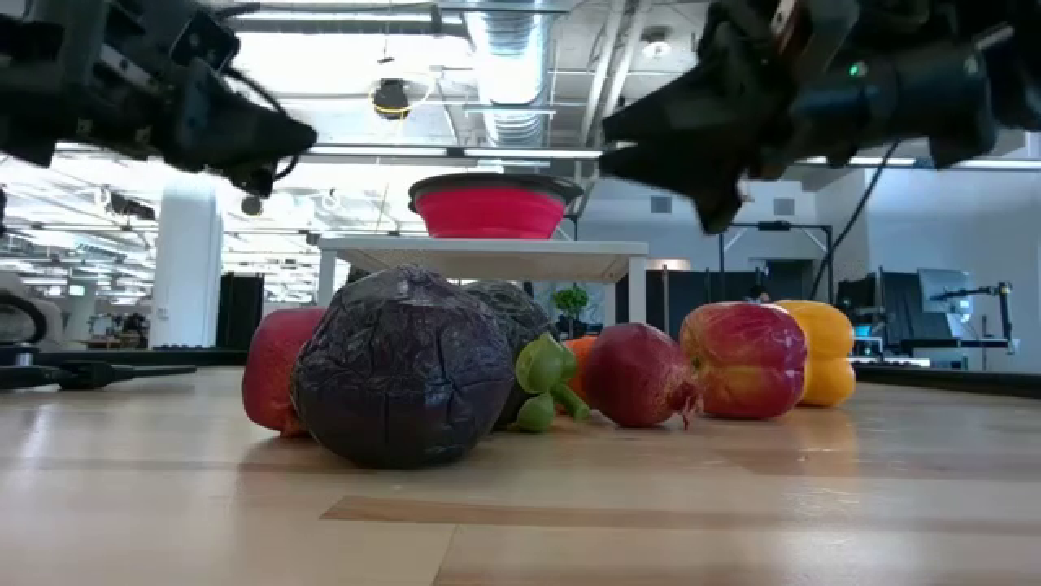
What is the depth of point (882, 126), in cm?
28.8
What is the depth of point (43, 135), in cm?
37.3
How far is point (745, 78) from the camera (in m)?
0.255
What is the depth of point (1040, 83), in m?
0.292
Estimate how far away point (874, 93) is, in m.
0.279
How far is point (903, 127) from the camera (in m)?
0.291
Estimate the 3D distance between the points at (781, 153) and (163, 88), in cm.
36.9
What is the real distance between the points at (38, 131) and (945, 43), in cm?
56.7
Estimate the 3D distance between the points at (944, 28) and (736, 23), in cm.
11.3
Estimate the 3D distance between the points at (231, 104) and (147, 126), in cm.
5.5
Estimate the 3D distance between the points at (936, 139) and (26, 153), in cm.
59.8
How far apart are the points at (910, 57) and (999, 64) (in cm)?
6.1
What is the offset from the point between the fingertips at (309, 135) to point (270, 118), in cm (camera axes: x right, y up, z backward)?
-2.2, 0.9, 0.9
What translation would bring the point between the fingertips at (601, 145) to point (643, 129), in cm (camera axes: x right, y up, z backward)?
1.8, 0.2, 2.5
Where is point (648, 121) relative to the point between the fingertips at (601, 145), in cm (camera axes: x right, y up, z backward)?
2.1, 0.6, 2.5
